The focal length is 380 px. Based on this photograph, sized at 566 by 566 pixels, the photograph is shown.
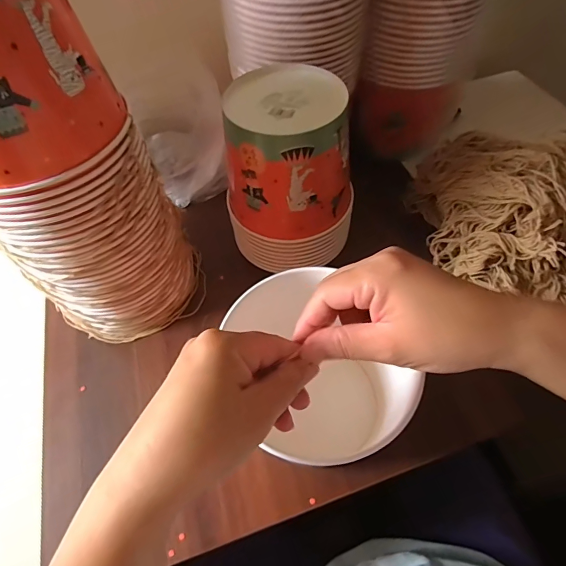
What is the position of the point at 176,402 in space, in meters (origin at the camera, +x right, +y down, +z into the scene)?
(-0.053, 0.060, 0.193)

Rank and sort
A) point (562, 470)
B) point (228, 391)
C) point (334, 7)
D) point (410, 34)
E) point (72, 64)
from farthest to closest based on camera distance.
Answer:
point (562, 470), point (410, 34), point (334, 7), point (72, 64), point (228, 391)

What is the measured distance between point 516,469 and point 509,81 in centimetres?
77.1

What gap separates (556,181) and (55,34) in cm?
51.9

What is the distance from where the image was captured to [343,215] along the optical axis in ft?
1.58

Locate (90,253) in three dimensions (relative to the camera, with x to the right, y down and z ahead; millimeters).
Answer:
(-179, -28, 356)

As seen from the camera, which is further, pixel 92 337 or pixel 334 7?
pixel 92 337

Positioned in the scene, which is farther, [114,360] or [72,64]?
[114,360]

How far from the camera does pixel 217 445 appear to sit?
0.19m

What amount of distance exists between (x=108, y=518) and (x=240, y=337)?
10.3 centimetres

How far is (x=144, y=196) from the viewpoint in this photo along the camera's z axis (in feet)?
1.19

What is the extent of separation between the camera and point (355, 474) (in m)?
0.38

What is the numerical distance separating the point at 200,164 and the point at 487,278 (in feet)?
1.39

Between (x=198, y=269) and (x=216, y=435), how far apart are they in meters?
0.36

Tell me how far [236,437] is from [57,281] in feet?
0.94

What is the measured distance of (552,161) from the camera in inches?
18.39

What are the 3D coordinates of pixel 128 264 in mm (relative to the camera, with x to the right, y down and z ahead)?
(-157, -19, 389)

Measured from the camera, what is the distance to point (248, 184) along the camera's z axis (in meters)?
0.42

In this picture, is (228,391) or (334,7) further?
(334,7)

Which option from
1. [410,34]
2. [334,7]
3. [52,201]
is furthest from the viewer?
[410,34]

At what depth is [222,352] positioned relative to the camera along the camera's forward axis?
204 millimetres

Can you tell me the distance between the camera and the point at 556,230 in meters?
0.45

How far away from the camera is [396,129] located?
0.56 meters
